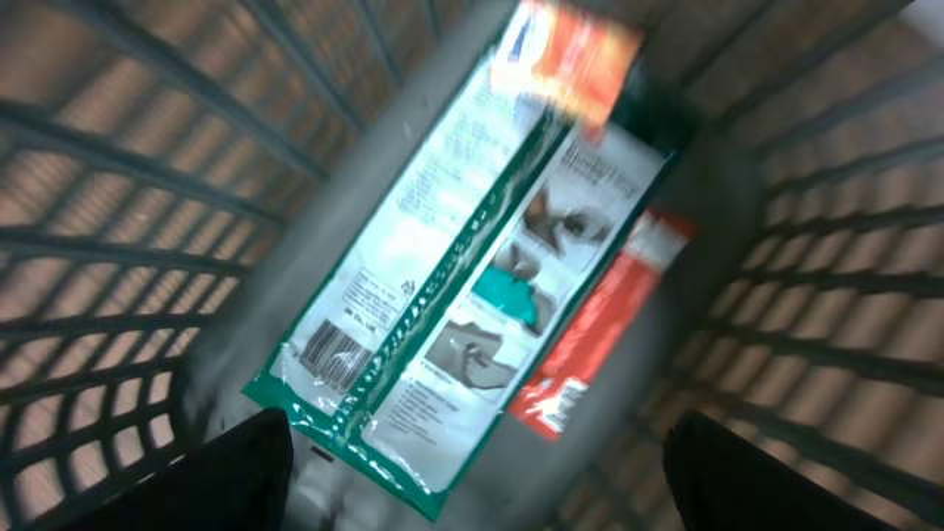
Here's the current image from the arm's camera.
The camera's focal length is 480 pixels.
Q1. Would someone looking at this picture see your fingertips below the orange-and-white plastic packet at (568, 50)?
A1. yes

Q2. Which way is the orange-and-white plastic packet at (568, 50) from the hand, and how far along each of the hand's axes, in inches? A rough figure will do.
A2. 2 inches right, 2 inches up, 9 inches forward

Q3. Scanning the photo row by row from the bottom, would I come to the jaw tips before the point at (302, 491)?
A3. no

